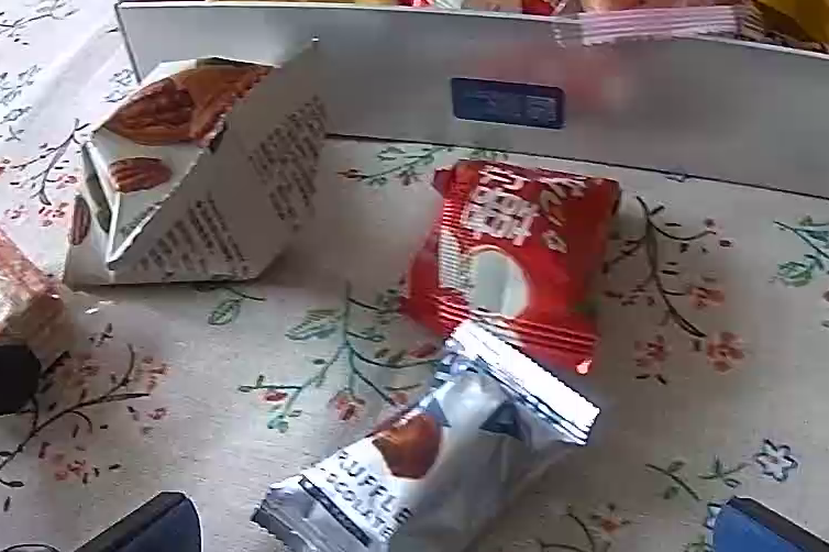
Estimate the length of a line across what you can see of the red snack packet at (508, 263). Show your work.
Real span ≈ 4.0 cm
Opposite edges: (418, 249), (598, 277)
Apparent span = √((598 - 418)² + (277 - 249)²) = 182 px
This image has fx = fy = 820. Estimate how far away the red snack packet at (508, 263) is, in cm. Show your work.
Distance from the camera = focal length · real span / apparent span = 820 · 4.0 / 182 = 18.0 cm
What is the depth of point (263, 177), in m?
0.198
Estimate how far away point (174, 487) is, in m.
0.170
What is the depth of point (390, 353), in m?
0.188
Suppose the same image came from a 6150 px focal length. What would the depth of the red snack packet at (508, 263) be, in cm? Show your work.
Distance from the camera = focal length · real span / apparent span = 6150 · 4.0 / 182 = 135.2 cm
